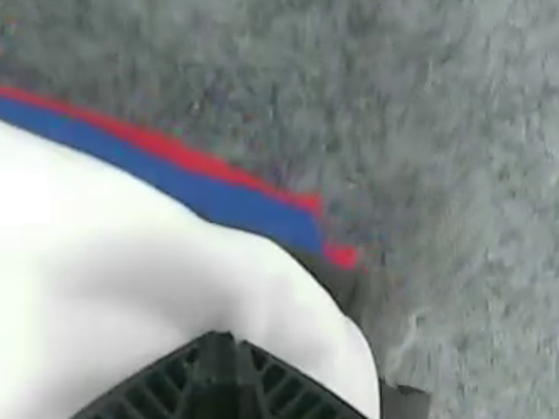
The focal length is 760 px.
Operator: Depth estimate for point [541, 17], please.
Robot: 0.198 m or so.
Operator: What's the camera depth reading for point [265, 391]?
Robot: 0.115 m, roughly.
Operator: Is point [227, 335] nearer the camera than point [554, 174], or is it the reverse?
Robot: The nearer one is point [227, 335].
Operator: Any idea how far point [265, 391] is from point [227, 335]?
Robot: Estimated: 0.014 m.
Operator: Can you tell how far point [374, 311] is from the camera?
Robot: Estimated at 0.183 m.
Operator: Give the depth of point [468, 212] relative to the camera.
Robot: It's roughly 0.191 m from the lens.
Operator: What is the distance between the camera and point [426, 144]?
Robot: I'd say 0.187 m.
